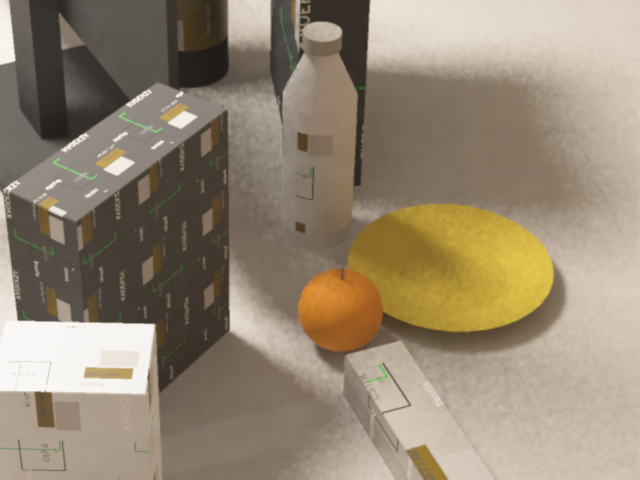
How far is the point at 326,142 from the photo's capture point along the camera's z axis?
1249 millimetres

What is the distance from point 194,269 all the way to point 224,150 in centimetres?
9.0

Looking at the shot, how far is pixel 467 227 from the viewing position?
132.4 cm

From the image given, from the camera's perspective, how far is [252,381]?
3.886 feet

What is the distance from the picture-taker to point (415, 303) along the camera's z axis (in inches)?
49.40

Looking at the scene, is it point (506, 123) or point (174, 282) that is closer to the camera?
point (174, 282)

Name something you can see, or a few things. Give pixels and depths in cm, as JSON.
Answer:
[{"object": "plate", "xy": [453, 267], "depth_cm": 129.2}, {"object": "box", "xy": [131, 227], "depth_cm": 105.7}]

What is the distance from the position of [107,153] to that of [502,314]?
1.139ft

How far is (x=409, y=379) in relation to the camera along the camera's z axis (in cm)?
113.2

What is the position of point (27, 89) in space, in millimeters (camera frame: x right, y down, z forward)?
(-255, -131, 1406)

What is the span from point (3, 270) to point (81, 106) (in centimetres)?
22.9

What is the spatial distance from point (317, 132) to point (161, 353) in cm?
21.8

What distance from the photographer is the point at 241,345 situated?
1.216 m

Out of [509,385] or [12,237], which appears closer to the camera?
[12,237]

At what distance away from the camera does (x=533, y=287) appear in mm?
1260

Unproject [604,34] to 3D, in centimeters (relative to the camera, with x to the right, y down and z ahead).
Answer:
(28.3, -20.4, 160.3)

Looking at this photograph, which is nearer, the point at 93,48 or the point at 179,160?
the point at 179,160

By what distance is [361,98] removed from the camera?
133.0 cm
